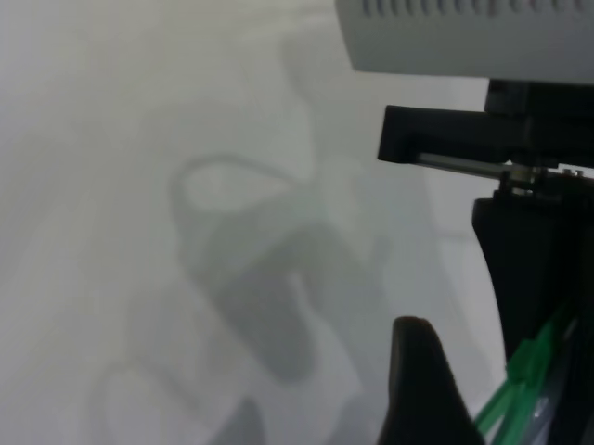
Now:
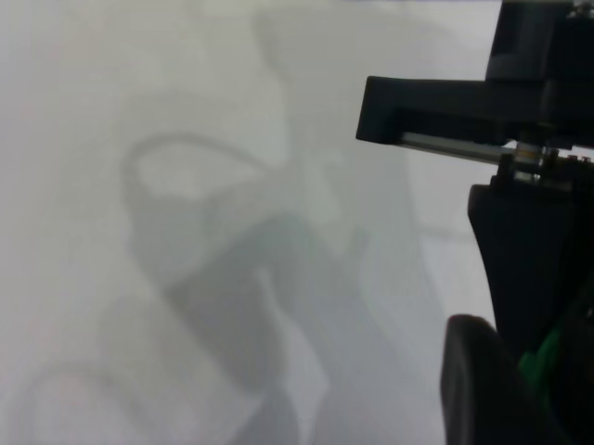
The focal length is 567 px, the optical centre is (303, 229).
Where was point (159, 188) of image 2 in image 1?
[201, 203]
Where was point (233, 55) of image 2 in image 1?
[264, 79]
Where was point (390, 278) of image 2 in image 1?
[411, 282]
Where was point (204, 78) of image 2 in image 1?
[239, 101]
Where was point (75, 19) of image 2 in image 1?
[124, 52]
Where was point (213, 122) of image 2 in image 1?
[247, 142]
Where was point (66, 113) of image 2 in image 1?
[119, 138]
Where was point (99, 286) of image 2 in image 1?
[152, 291]
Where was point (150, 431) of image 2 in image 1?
[199, 419]
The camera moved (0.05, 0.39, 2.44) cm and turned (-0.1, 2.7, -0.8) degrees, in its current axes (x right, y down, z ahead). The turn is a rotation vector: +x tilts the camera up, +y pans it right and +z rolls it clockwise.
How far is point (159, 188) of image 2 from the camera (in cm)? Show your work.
Same point in image 1: (201, 203)
Lens distortion: small
Without the rotation = (201, 203) rotated by (0.1, -2.7, 0.8) degrees = (174, 200)
Disparity in x = 174 − 159 = 15 px
Pixels from centre = 174 − 303 = -129 px
Depth = (focal length × move right − pixels from centre × move ahead) ÷ disparity = (567 × 0.05 − (-129) × 2.44) ÷ 15 = (28.35 − (-314.76)) ÷ 15 = 343.11 ÷ 15 = 22.9 cm
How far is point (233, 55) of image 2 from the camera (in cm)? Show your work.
Same point in image 1: (264, 79)
Lens distortion: small
Without the rotation = (264, 79) rotated by (0.1, -2.7, 0.8) degrees = (239, 77)
Disparity in y = 77 − 55 = 22 px
Pixels from centre = 77 − 229 = -152 px
Depth = (focal length × move down − pixels from centre × move ahead) ÷ disparity = (567 × 0.39 − (-152) × 2.44) ÷ 22 = (221.13 − (-370.88)) ÷ 22 = 592.01 ÷ 22 = 26.9 cm
